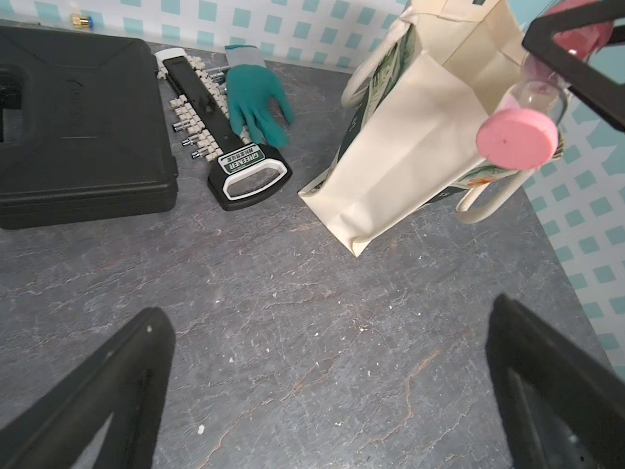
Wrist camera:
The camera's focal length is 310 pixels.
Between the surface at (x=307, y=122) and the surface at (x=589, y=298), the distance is 68.2 centimetres.
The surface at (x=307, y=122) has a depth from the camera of 56.9 centimetres.
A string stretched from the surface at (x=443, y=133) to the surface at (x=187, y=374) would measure 37.6 centimetres.
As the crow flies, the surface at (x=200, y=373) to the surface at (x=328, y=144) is 40.8 centimetres.
